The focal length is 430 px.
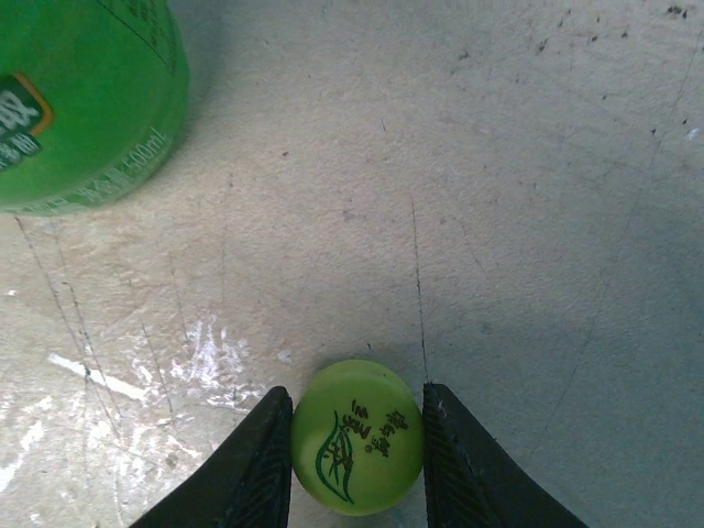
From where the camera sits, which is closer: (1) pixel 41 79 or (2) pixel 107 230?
(1) pixel 41 79

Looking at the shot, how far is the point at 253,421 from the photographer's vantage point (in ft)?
0.245

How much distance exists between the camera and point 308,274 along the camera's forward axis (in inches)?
4.25

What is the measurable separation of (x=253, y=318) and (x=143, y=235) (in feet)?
0.115

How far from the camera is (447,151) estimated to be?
0.365ft

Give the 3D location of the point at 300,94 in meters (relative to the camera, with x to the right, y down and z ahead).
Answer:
(-0.013, -0.044, 0.113)

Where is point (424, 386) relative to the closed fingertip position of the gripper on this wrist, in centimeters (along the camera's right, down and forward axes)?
(1.5, -0.4, 0.2)

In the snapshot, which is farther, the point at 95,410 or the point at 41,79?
the point at 95,410

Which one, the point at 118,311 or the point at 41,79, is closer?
the point at 41,79

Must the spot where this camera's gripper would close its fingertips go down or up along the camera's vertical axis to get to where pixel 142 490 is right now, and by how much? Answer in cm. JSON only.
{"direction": "down", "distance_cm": 2.3}

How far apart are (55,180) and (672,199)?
14.3cm

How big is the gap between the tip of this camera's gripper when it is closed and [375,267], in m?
0.034

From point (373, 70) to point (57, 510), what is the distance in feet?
0.441

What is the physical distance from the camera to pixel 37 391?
0.105 metres

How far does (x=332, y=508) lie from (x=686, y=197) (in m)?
0.115

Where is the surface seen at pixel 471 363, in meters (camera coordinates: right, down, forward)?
(0.029, 0.025, 0.106)

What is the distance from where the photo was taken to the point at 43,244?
109 millimetres

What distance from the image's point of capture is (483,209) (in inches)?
4.32

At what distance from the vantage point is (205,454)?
104 mm

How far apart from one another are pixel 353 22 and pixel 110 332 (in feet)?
0.334

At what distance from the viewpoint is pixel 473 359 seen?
10.6 cm

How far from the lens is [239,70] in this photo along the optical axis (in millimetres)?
113

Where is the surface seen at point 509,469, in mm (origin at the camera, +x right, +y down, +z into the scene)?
(22, 29, 60)

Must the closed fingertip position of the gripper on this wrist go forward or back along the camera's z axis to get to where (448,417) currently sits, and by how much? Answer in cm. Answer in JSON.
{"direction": "back", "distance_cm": 2.0}

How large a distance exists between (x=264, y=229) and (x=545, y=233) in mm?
71
